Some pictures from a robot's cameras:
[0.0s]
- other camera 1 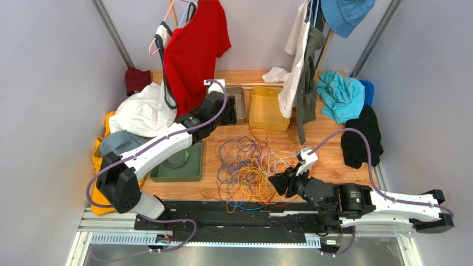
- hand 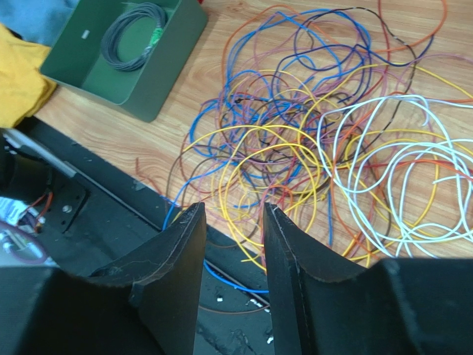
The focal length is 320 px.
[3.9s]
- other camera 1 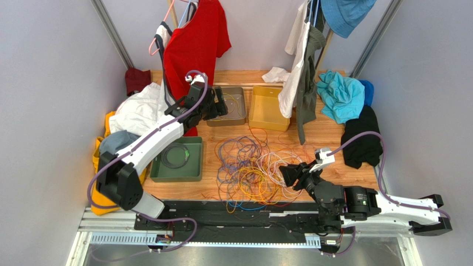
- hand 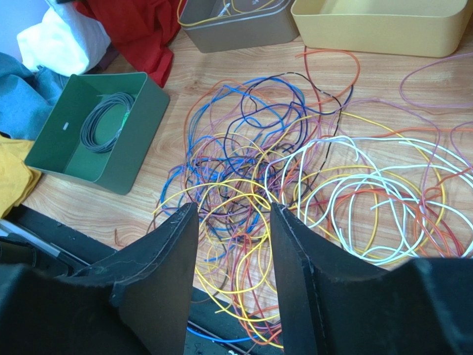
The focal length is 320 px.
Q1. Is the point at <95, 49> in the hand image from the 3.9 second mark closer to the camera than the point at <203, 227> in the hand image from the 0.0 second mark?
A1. no

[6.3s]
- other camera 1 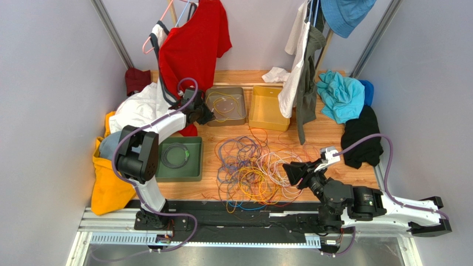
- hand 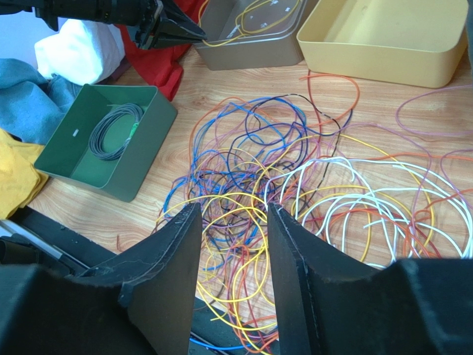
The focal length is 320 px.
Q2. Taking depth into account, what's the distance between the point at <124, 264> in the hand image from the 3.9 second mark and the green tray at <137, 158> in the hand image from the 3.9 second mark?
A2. 41.7 centimeters

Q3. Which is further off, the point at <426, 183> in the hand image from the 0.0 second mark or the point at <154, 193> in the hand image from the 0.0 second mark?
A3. the point at <154, 193> in the hand image from the 0.0 second mark

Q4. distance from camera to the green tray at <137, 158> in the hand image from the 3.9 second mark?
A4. 47.6 centimeters

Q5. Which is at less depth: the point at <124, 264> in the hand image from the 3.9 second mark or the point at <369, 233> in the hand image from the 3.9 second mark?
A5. the point at <124, 264> in the hand image from the 3.9 second mark

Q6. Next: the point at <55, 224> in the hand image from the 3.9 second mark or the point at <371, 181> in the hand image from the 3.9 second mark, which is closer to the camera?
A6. the point at <371, 181> in the hand image from the 3.9 second mark

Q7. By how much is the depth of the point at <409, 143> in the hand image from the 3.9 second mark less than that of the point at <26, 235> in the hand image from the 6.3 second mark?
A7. 25.0 centimeters

